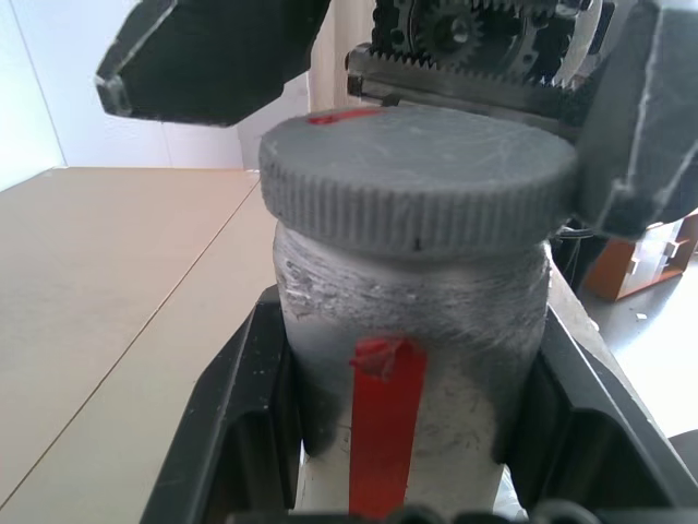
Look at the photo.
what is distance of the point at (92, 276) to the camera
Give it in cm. 43.0 centimeters
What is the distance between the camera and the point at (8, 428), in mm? 270 millimeters
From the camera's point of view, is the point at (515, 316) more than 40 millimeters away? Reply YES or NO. YES
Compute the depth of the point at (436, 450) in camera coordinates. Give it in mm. 66 millimeters
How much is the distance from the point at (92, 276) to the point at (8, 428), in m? 0.190 meters
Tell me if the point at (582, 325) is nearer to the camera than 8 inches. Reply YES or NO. NO
